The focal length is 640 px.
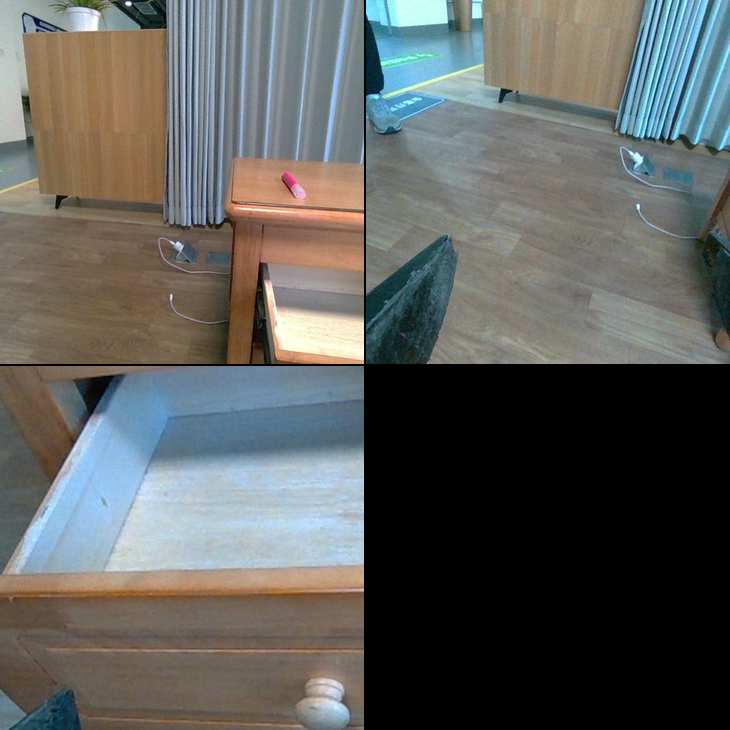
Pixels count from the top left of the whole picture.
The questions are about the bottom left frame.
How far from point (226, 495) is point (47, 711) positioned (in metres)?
0.379

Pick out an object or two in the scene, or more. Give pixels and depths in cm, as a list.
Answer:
- drawer (292, 581): 24.9 cm
- round knob (321, 703): 28.0 cm

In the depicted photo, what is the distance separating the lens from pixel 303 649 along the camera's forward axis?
0.273m

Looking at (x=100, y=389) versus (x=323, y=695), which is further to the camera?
(x=100, y=389)

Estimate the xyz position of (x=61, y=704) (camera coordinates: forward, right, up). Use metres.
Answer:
(0.098, -0.017, -0.023)

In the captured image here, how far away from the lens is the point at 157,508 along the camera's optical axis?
47.7 cm

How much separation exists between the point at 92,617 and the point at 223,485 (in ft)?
0.679

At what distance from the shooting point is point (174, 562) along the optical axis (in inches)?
17.14

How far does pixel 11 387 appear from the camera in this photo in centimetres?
43.5

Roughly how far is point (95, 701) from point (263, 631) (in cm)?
12.8

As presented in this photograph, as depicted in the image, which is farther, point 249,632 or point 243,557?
point 243,557

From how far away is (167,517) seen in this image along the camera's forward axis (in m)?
0.467

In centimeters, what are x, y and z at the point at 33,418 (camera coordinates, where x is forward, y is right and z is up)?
(45.1, -9.9, 8.7)

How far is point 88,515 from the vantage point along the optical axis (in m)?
0.426

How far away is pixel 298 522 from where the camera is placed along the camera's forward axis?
1.392 feet

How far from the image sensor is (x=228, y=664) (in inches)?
11.69

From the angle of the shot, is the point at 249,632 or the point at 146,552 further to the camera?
the point at 146,552

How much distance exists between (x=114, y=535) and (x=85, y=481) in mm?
51
